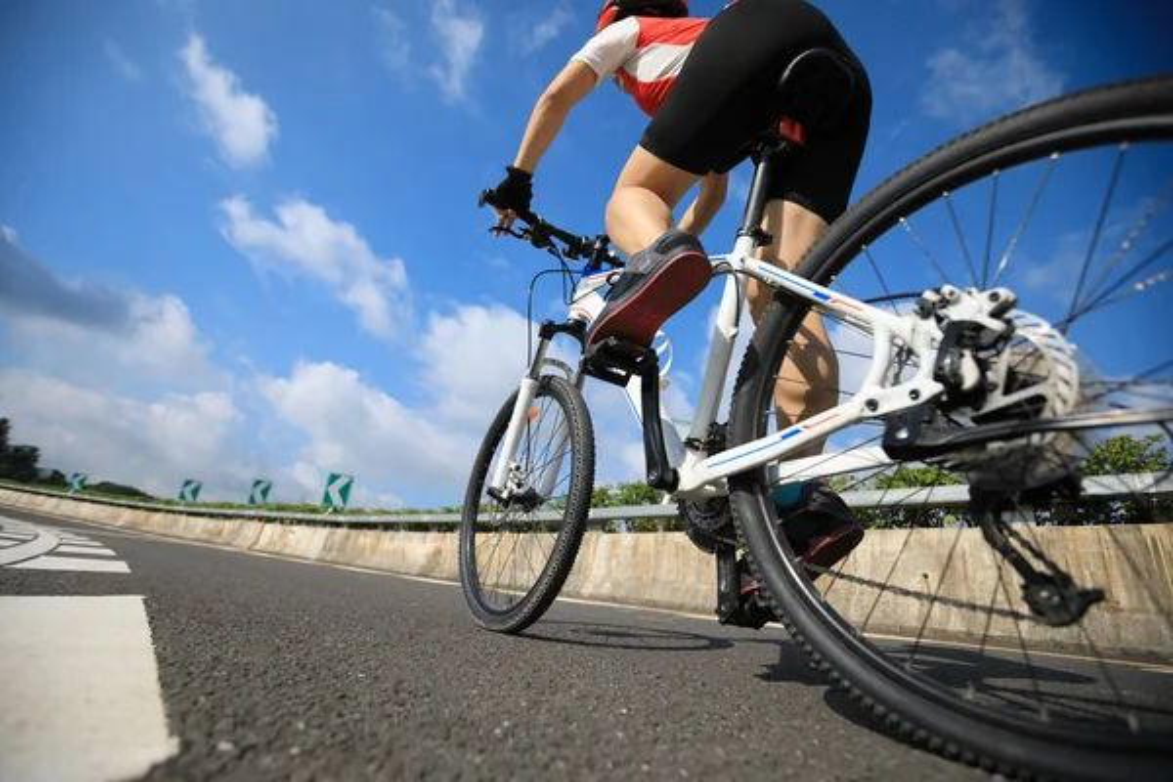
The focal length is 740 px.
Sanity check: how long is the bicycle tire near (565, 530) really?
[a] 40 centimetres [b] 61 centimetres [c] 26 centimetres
b
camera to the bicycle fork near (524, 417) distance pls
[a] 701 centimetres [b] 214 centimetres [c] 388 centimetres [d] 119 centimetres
b
